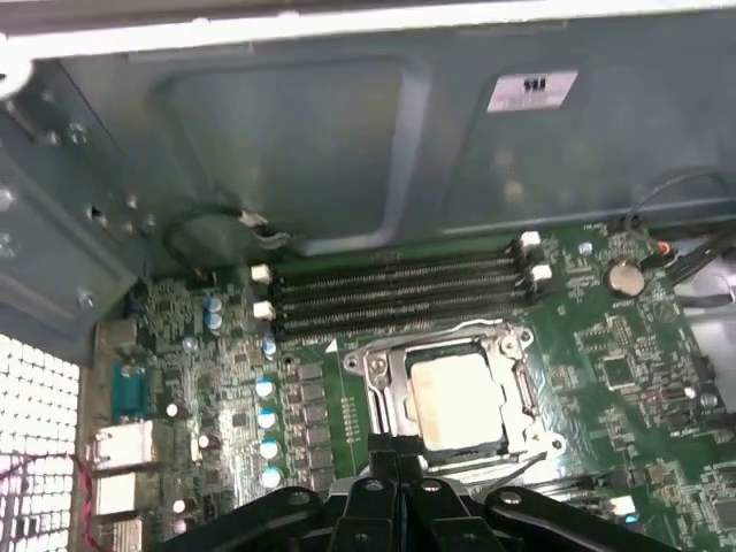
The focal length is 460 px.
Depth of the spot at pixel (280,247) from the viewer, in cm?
I'd say 24.9 centimeters.

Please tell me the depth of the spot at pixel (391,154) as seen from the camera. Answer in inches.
About 7.6 inches.

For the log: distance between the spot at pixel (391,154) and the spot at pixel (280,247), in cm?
They're about 8.8 centimeters apart.

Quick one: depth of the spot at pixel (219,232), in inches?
Approximately 8.9 inches.

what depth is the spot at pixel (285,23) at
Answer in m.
Around 0.120 meters.

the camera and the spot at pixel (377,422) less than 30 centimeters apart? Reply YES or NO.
YES

